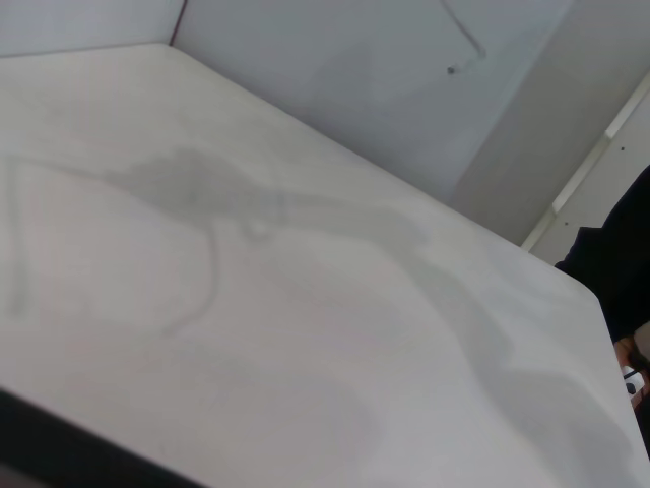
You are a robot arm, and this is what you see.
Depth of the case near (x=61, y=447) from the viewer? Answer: It's 25.3cm away.
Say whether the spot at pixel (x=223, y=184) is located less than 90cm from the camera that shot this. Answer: Yes.
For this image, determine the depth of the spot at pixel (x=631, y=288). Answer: It's 97.0cm away.
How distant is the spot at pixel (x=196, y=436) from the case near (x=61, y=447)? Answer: About 6.0cm.
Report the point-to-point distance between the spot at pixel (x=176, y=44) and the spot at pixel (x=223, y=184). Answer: I get 33.3cm.
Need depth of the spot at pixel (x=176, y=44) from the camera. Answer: 76.7cm.
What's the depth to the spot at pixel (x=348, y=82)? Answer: It's about 74.1cm away.
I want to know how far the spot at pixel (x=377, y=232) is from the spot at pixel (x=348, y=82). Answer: Best guess: 24.3cm.
